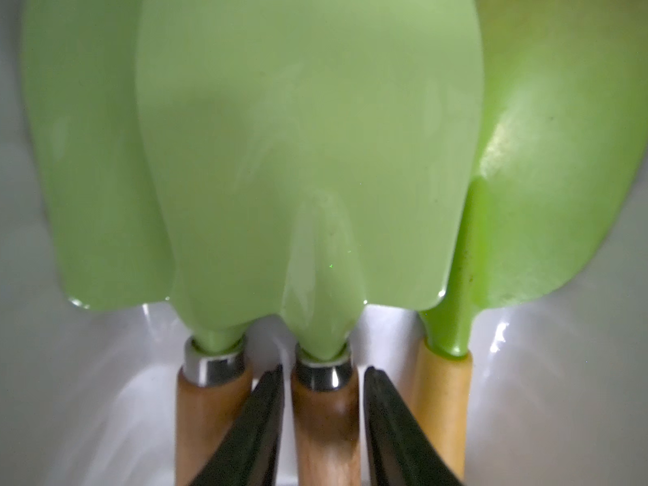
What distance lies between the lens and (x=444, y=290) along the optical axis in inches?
3.03

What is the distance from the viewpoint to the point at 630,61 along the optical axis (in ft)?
0.217

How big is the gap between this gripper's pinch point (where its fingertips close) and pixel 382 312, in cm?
3.3

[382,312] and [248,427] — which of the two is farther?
[382,312]

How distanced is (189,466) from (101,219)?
72 millimetres

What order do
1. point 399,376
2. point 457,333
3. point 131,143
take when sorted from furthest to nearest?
point 399,376 → point 457,333 → point 131,143

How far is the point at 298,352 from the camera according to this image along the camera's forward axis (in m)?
0.082

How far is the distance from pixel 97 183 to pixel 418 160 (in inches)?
2.94

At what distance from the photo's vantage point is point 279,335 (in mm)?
96

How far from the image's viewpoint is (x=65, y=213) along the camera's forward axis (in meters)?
0.063

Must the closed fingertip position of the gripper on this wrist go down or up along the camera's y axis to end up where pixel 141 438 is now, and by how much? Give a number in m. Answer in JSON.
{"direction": "down", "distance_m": 0.022}

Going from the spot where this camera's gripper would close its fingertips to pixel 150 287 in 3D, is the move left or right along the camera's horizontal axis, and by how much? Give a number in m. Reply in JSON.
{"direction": "left", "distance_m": 0.046}

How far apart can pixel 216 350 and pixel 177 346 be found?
0.082 ft

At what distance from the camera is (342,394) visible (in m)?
0.080

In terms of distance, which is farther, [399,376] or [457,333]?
[399,376]

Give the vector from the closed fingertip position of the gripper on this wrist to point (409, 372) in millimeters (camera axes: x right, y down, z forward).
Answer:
(34, -2, 8)

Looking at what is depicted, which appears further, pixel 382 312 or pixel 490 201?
pixel 382 312

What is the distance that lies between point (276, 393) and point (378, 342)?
0.039 metres

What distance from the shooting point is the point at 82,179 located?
0.061 meters

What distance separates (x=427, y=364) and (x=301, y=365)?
0.135 feet

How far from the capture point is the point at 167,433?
0.106 meters

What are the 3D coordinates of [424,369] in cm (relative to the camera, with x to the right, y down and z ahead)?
(3.3, 3.9, 9.1)

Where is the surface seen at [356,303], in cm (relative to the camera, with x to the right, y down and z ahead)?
(0.9, 1.5, 7.4)

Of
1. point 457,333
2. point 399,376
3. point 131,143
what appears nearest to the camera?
point 131,143

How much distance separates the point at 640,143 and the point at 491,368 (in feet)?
0.275

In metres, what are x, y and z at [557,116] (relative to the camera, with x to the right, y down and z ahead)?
(0.060, -0.030, 0.070)

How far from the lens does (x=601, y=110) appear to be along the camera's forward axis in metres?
0.070
